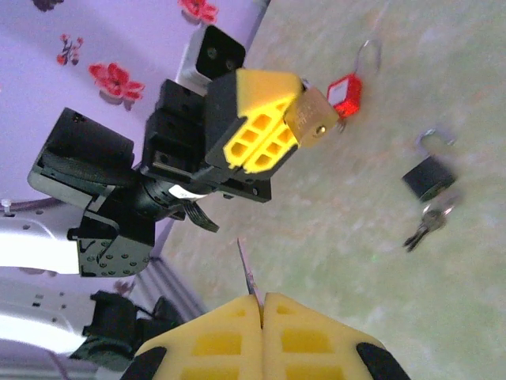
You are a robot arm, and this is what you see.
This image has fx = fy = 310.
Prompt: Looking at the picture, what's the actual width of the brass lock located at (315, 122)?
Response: 2 cm.

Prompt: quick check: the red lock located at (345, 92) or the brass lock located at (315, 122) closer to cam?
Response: The brass lock.

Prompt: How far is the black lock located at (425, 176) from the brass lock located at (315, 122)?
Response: 15 cm.

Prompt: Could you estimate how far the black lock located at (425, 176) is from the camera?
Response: 25 cm.

